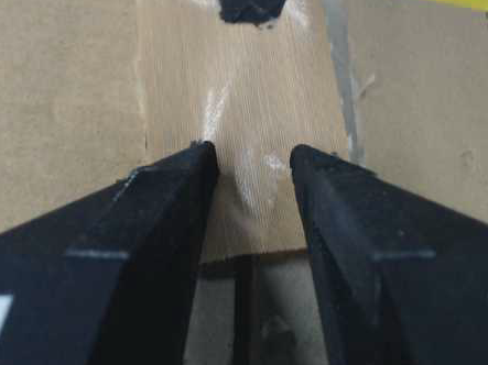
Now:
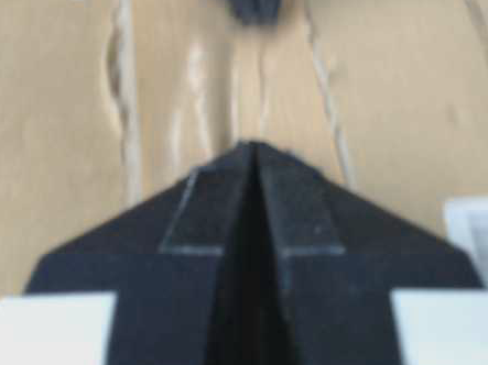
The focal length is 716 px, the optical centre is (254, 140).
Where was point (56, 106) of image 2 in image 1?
[91, 75]
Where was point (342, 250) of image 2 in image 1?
on the gripper
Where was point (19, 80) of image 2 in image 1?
[57, 45]
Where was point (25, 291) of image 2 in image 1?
on the gripper
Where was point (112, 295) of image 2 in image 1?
on the gripper
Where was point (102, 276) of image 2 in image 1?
on the gripper
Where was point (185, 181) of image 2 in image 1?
on the gripper
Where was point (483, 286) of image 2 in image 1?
on the gripper
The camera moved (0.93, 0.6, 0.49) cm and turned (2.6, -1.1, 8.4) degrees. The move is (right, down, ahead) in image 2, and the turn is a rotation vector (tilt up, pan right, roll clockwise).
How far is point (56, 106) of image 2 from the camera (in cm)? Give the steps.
Match in image 1: (91, 75)
Lens distortion: small
Without the rotation = (91, 75) rotated by (-2.6, 1.1, -8.4) degrees = (100, 131)
Parallax in x = 100 - 56 = 44 px
Pixels from centre = 100 - 254 = -154 px
Depth = (focal length × move right - pixels from centre × move ahead) / parallax = (716 × 0.93 - (-154) × 0.49) / 44 = (665.88 - (-75.46)) / 44 = 741.34 / 44 = 16.8 cm
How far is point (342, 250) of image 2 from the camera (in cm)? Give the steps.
Match in image 1: it moves with the camera, so can't triangulate
Estimated depth ≈ 9.9 cm
